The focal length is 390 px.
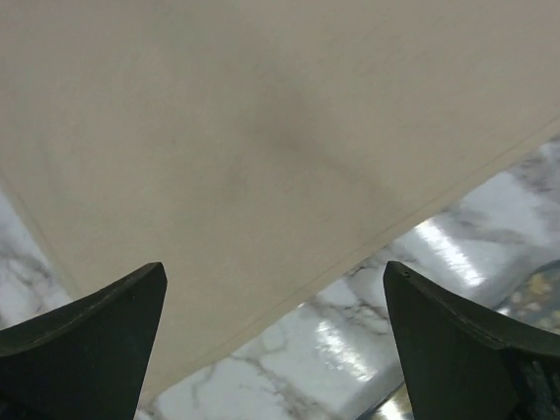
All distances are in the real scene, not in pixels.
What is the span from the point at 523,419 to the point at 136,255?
32.1 centimetres

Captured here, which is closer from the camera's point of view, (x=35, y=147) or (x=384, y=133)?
(x=384, y=133)

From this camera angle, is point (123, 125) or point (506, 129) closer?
point (506, 129)

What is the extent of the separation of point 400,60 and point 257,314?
0.738ft

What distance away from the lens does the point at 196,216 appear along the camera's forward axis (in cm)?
32.1

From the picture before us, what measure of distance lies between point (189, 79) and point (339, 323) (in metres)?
0.23

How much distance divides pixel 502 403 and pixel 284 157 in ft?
0.82

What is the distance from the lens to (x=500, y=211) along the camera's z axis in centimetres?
27.6

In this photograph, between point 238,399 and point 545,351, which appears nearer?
point 545,351

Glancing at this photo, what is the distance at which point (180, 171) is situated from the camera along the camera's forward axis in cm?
32.0

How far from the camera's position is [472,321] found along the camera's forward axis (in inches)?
3.33

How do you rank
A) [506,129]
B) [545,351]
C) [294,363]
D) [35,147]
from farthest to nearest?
1. [35,147]
2. [294,363]
3. [506,129]
4. [545,351]

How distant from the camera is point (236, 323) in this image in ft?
1.07

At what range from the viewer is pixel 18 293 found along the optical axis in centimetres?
36.5

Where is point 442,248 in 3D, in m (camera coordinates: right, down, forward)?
(0.122, 0.029, 0.287)

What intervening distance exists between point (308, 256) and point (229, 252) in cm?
6.5

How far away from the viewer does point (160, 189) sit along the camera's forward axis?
32.5 centimetres

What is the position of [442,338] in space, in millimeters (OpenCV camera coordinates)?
(39, 31, 91)

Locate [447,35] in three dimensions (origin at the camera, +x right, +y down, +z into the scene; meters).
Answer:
(0.118, -0.123, 0.271)

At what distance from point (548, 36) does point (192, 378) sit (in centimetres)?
38.1

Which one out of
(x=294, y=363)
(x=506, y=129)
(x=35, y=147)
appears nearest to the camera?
(x=506, y=129)

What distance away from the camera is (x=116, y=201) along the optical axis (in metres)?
0.33

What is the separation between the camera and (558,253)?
10.70 inches
